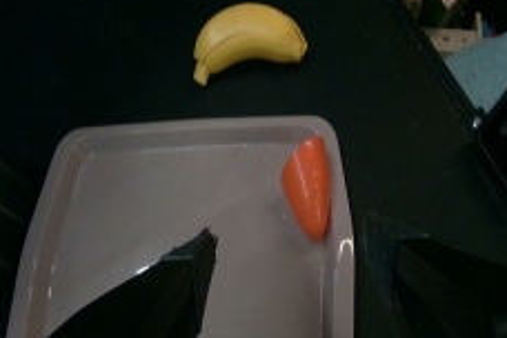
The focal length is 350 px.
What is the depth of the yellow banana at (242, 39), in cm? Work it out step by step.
True span ≈ 9.0 cm
Opposite edges: (193, 52), (297, 25)
Span in pixels = √((297 - 193)² + (52 - 25)²) = 107 px
Depth = focal length · true span / span in pixels = 350 · 9.0 / 107 = 29.4 cm
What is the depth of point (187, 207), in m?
0.265
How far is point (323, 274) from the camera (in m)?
0.240
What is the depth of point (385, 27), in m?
0.319
